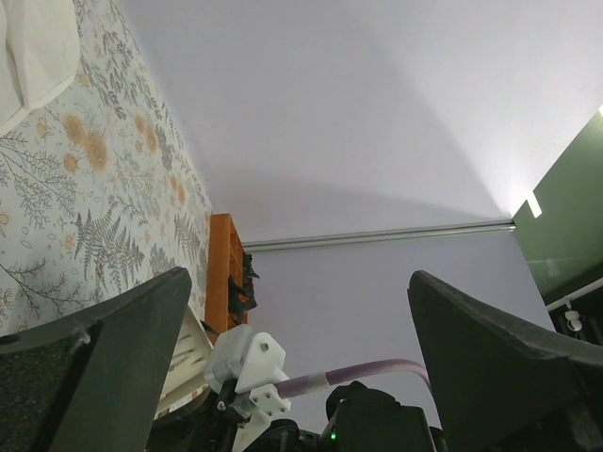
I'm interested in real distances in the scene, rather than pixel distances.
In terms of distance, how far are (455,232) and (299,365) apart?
669 mm

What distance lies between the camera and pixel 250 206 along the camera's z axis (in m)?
1.034

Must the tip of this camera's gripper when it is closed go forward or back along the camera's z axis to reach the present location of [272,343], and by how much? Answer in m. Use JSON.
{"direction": "forward", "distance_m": 0.108}

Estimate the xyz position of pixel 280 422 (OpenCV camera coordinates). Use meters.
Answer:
(-0.019, 0.152, 0.289)

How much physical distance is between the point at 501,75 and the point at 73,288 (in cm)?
78.9

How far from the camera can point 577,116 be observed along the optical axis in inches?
32.36

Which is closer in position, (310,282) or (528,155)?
(528,155)

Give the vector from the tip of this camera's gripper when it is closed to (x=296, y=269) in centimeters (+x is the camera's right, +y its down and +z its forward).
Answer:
(-2.1, 10.8, 105.1)

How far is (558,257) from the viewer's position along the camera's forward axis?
7.795 ft

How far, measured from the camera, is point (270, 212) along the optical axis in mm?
1075

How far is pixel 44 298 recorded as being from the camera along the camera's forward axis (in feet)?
1.031

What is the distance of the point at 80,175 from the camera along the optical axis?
38.1cm

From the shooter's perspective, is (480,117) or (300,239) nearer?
(480,117)

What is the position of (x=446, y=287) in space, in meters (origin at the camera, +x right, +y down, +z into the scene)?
(0.046, 0.018, 0.119)

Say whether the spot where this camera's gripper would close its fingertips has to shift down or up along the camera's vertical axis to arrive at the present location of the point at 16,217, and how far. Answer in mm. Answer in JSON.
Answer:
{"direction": "up", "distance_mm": 29}

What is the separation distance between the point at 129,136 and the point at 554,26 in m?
0.717

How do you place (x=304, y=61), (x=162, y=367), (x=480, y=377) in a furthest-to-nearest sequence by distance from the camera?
(x=304, y=61) → (x=162, y=367) → (x=480, y=377)

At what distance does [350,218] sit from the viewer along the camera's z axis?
113.9 centimetres

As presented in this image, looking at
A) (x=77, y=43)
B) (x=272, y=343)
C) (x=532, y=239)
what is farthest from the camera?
(x=532, y=239)

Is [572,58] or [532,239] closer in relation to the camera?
[572,58]

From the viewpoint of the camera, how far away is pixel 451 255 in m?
1.194

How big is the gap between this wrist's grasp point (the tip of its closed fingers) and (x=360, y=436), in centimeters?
13.2

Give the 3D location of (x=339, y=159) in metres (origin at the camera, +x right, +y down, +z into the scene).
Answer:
(0.087, -0.173, 0.888)

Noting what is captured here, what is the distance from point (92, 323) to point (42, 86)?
331 mm

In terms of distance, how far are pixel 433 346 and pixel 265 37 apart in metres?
0.595

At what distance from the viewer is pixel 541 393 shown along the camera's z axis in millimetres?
67

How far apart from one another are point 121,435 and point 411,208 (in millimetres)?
1091
